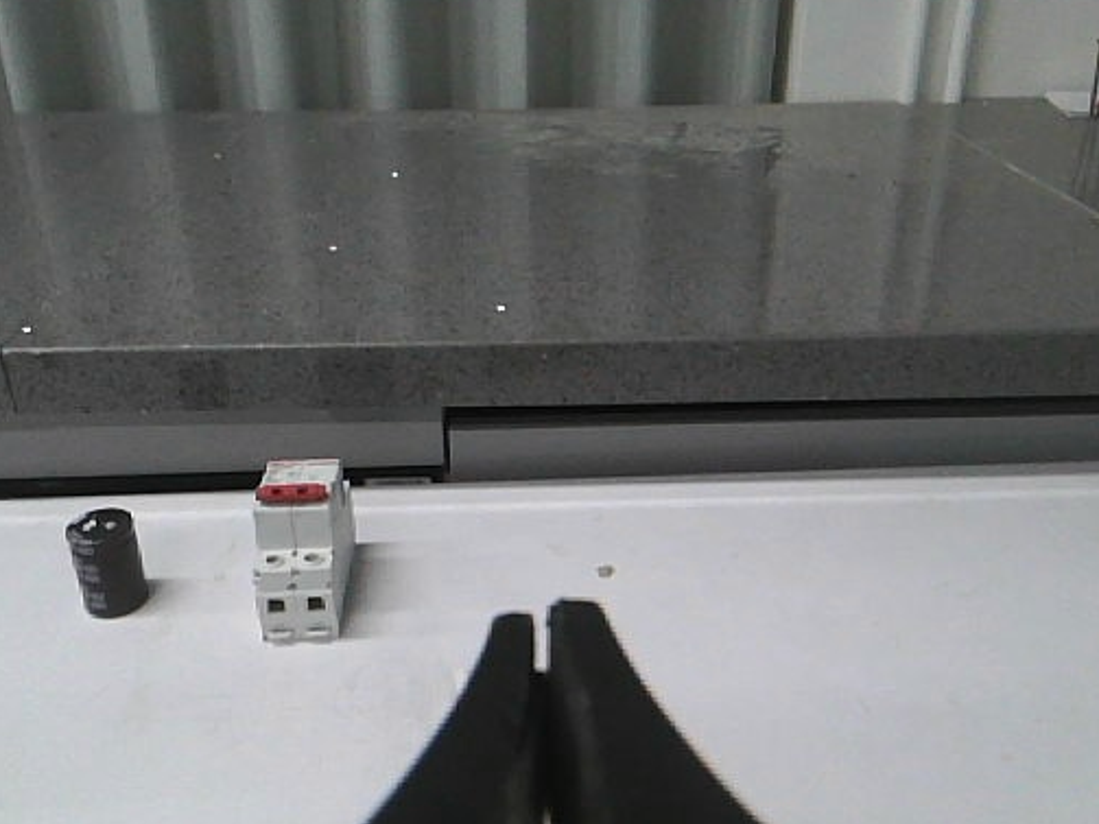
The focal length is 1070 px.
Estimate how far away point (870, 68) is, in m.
1.110
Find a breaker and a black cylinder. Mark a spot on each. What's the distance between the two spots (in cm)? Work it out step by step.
Breaker: at (306, 532), depth ≈ 49.5 cm
Black cylinder: at (101, 536), depth ≈ 50.3 cm
Offset across the image ≈ 9.6 cm
Depth offset = 50.3 − 49.5 = 0.8 cm
Distance = √(offset across the image² + depth offset²) = √(9.6² + 0.8²) = 9.6 cm
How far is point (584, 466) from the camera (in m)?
0.635
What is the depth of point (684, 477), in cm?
63.5
